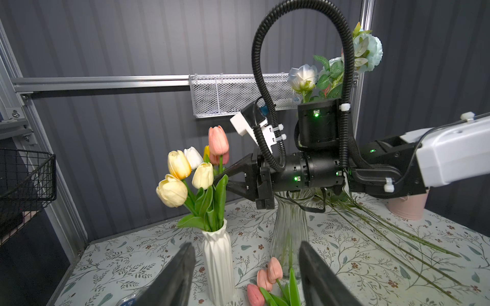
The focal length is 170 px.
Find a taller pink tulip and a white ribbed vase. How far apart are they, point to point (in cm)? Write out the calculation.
Taller pink tulip: at (218, 140), depth: about 29.7 cm
White ribbed vase: at (218, 259), depth: about 33.8 cm
Difference in the image plane: about 21.6 cm
Depth difference = 33.8 - 29.7 = 4.1 cm
Total distance = sqrt(difference in the image plane^2 + depth difference^2) = sqrt(21.6^2 + 4.1^2) = 22.0 cm
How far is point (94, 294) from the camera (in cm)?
40.9
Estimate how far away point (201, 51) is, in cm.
54.4
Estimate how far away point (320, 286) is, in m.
0.068
